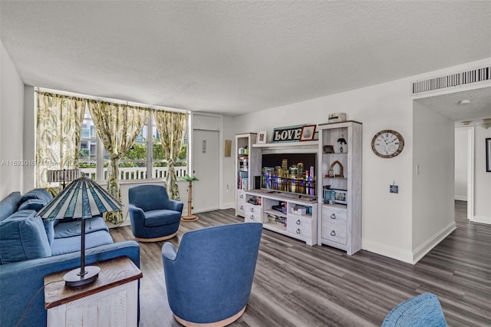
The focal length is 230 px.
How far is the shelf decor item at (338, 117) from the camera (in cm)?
401.2
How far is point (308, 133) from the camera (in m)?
4.508
